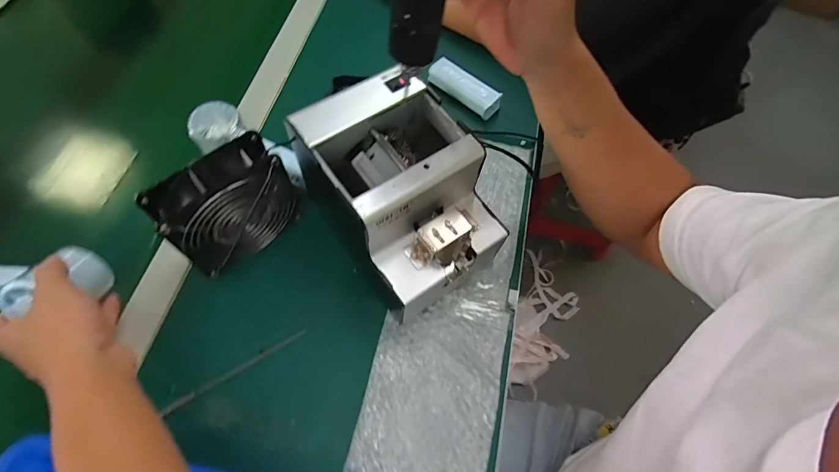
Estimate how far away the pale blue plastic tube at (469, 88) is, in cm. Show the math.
Edge pixels: (432, 63), (498, 110)
Physical size ≈ 10.8 cm
Apparent size = sqrt((498 - 432)^2 + (110 - 63)^2) = 81 px
Focal length ≈ 410 px
Distance = focal length * physical size / apparent size = 410 * 10.8 / 81 = 54.7 cm
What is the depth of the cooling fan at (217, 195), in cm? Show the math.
Edge pixels: (159, 233), (281, 162)
Physical size ≈ 13.8 cm
Apparent size = sqrt((281 - 159)^2 + (233 - 162)^2) = 141 px
Distance = focal length * physical size / apparent size = 410 * 13.8 / 141 = 40.1 cm
